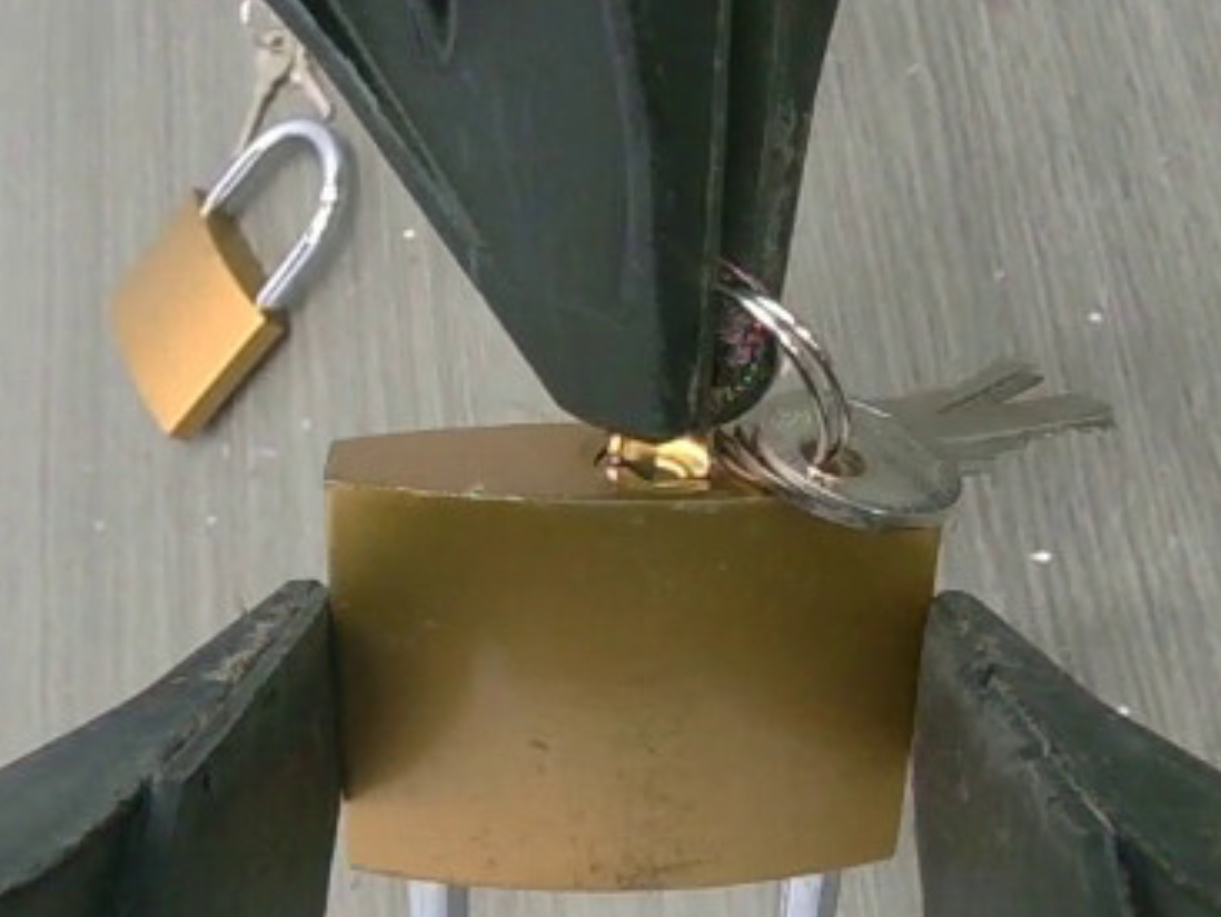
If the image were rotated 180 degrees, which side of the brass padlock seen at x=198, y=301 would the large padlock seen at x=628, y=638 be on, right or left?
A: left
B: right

A

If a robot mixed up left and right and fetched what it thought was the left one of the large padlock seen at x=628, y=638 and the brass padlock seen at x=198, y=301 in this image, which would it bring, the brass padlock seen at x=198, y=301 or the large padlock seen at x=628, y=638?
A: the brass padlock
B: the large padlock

B

